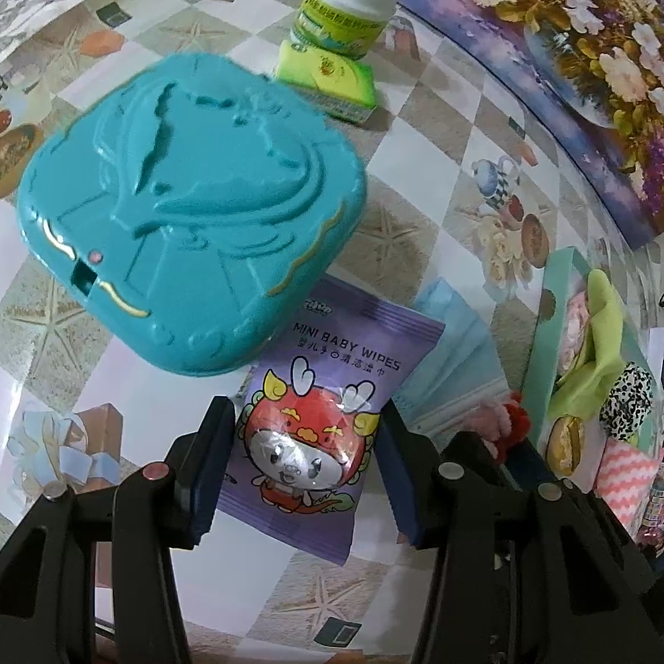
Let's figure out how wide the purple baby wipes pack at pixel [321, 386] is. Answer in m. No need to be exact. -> Approximately 0.05 metres.
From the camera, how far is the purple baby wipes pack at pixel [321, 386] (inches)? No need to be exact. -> 4 inches or so.
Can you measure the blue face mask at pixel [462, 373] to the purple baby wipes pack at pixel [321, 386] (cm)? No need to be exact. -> That's roughly 10 centimetres.
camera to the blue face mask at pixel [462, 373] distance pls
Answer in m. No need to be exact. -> Somewhere near 0.17 metres.
